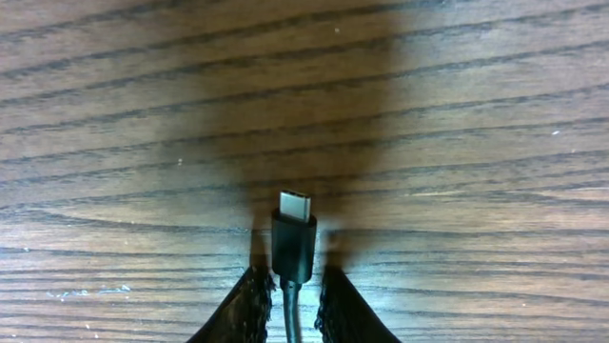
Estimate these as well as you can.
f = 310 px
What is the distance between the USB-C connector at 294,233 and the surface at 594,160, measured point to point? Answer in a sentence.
The segment joining the USB-C connector at 294,233 and the surface at 594,160 has a length of 79 mm.
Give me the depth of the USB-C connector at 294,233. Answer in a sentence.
Relative to the camera, the USB-C connector at 294,233 sits at a depth of 83 mm.
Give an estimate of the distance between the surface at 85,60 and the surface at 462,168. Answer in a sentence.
Going straight from the surface at 85,60 to the surface at 462,168 covers 95 mm.
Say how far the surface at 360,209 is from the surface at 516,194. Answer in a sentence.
The surface at 360,209 and the surface at 516,194 sit about 42 mm from each other.
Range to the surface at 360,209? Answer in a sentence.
The depth at the surface at 360,209 is 86 mm.
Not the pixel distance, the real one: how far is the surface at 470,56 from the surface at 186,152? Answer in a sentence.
The direct distance between the surface at 470,56 and the surface at 186,152 works out to 71 mm.
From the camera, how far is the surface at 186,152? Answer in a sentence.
Looking through the camera, the surface at 186,152 is about 80 mm away.
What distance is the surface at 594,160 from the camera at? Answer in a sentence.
The depth at the surface at 594,160 is 77 mm.
